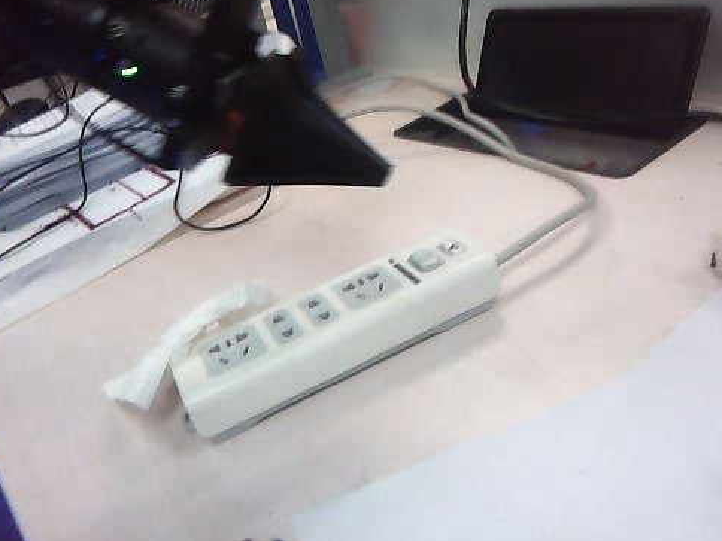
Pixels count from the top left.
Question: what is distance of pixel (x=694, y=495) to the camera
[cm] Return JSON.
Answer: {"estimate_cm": 28.0}

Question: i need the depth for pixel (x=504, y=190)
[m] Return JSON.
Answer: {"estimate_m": 0.543}

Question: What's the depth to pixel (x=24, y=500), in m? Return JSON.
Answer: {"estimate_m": 0.367}

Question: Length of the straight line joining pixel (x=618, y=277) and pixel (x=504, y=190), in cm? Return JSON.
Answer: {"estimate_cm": 15.1}

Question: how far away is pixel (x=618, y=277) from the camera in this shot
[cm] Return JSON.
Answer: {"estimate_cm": 41.4}

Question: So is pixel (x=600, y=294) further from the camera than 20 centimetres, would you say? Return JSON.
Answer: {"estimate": true}

